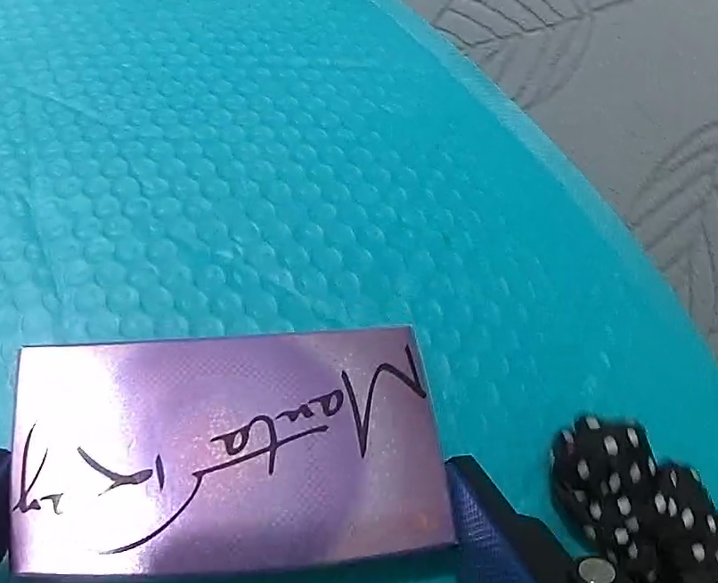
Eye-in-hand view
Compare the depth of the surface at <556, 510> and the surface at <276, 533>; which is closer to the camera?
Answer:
The surface at <276, 533>
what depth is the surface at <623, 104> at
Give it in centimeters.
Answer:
Around 23.3 cm
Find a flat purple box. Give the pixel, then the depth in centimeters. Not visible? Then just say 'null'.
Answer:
<227, 459>, 9.8 cm
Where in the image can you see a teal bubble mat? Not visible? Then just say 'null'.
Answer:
<137, 102>
